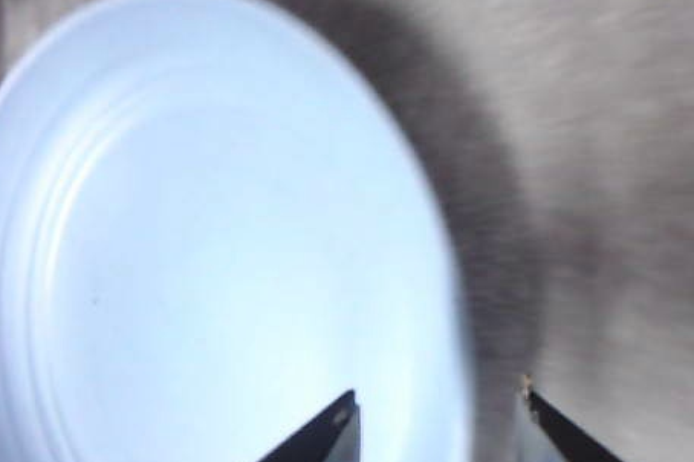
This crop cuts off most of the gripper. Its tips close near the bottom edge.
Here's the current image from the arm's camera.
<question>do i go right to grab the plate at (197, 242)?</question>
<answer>No</answer>
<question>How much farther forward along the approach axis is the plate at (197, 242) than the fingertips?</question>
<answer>9.4 centimeters</answer>
